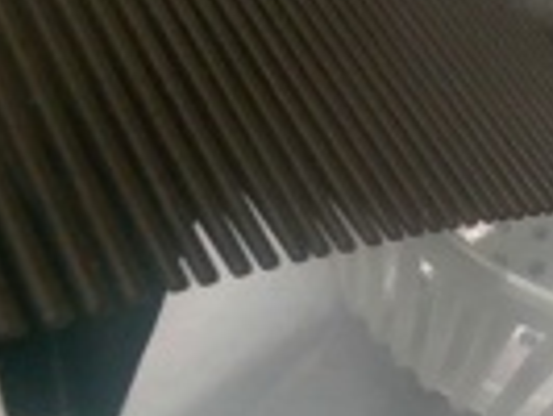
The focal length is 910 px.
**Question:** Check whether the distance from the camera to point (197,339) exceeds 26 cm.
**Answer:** No

